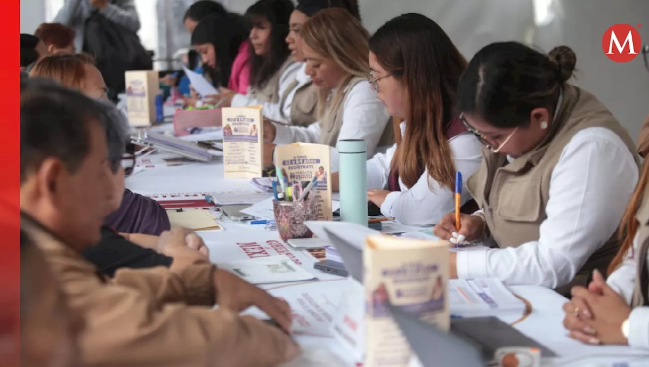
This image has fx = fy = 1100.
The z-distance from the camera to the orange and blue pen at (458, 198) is 271 centimetres.
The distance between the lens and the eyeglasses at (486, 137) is 261 centimetres.
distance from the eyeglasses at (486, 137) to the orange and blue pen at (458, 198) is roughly 18 centimetres
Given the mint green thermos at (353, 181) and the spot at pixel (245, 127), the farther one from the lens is the spot at pixel (245, 127).
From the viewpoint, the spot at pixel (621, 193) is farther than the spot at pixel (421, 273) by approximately 58 centimetres.
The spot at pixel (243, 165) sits 361 centimetres from the camera.
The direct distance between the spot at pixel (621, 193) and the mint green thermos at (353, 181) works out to 64 centimetres.
